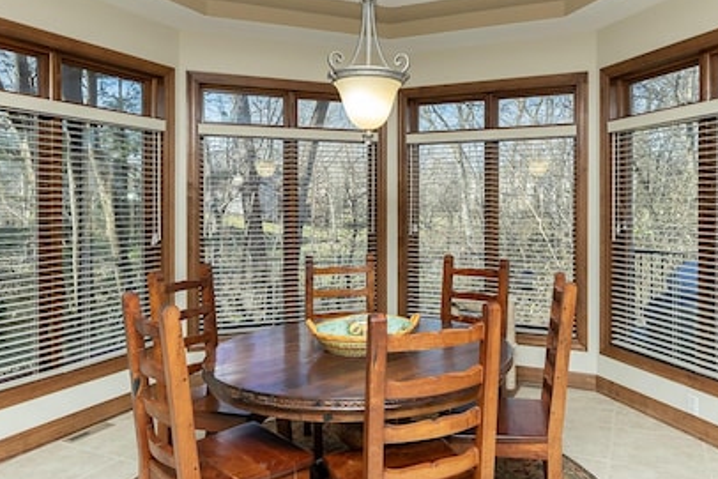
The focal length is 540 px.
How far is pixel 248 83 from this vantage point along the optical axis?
438cm

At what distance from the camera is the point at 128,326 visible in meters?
2.07

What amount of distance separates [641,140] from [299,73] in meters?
2.72

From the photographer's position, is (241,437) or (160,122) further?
(160,122)

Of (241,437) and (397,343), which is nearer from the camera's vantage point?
(397,343)

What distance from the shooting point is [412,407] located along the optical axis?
1.89 m

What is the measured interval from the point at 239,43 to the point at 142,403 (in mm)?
3131

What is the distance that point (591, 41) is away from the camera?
12.7ft

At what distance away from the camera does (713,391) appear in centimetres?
305

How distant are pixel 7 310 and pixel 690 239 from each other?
418cm

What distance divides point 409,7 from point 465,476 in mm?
3470

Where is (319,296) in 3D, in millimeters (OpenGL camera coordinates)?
(-221, -334, -3315)

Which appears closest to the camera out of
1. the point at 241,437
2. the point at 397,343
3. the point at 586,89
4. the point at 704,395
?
the point at 397,343

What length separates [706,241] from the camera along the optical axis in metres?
3.11

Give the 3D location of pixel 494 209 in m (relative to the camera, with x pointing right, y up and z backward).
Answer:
(1.14, 0.25, -4.38)

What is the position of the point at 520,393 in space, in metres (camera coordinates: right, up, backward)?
(1.26, -1.18, -4.07)

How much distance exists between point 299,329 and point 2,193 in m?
1.92

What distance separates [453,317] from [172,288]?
158 centimetres

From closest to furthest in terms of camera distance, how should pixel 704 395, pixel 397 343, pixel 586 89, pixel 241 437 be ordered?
1. pixel 397 343
2. pixel 241 437
3. pixel 704 395
4. pixel 586 89

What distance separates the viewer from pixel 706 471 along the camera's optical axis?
109 inches

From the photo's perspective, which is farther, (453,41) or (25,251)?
(453,41)

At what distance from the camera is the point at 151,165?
4.19 meters

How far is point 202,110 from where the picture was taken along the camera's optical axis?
4352mm
